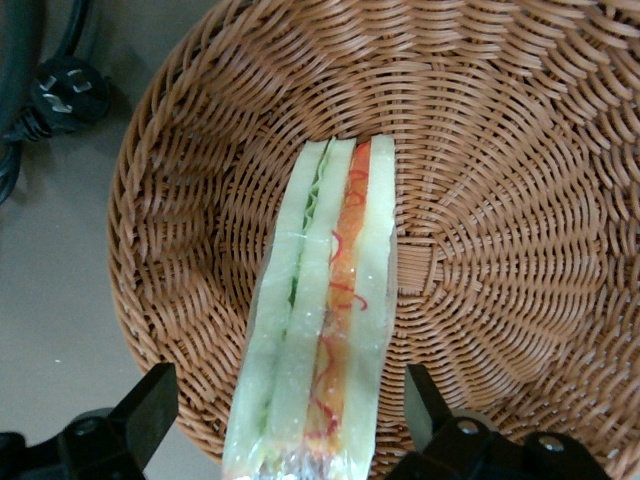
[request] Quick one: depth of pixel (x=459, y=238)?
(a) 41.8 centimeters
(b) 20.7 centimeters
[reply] b
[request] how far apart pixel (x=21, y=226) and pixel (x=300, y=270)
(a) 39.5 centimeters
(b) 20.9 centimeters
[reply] b
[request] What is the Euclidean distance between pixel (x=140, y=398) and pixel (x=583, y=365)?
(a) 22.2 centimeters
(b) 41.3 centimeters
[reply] a
